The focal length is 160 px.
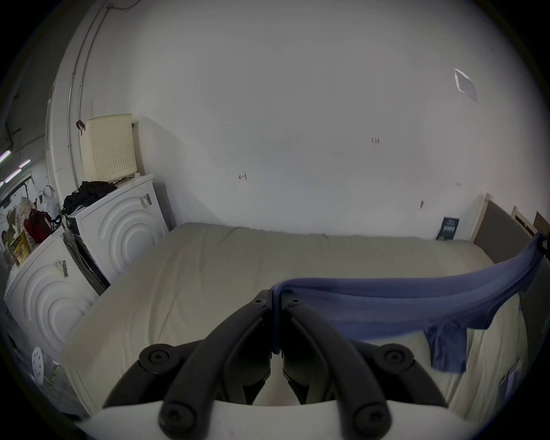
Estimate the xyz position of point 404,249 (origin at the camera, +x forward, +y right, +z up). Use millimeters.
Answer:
(579, 585, -130)

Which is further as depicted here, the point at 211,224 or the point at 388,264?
the point at 211,224

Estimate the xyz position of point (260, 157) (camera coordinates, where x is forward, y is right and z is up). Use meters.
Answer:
(0.740, -0.071, 0.305)

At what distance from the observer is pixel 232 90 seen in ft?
1.97

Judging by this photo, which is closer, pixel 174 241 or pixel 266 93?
pixel 266 93

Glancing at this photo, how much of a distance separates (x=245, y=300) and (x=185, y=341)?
0.22 meters

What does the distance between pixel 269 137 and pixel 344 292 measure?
71.6cm

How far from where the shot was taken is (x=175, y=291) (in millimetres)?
467

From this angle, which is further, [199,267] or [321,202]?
[321,202]

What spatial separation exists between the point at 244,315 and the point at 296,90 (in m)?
0.79

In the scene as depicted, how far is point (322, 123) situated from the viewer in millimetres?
610

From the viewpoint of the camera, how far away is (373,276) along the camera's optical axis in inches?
19.10

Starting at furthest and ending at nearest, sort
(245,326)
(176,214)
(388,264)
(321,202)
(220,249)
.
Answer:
1. (176,214)
2. (321,202)
3. (220,249)
4. (388,264)
5. (245,326)

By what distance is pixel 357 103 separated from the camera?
0.53 m

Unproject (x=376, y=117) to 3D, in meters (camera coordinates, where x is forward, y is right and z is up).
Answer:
(0.533, 0.446, 0.458)

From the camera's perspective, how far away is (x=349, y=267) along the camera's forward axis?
21.33 inches

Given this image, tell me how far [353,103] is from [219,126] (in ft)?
2.10

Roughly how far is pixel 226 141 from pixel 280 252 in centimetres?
59.6

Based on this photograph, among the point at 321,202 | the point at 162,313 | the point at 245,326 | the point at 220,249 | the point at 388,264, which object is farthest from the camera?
the point at 321,202

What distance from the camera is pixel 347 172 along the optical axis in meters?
0.69

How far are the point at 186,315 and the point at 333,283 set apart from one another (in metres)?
0.47

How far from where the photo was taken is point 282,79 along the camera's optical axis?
21.36 inches

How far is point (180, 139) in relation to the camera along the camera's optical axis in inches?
30.14
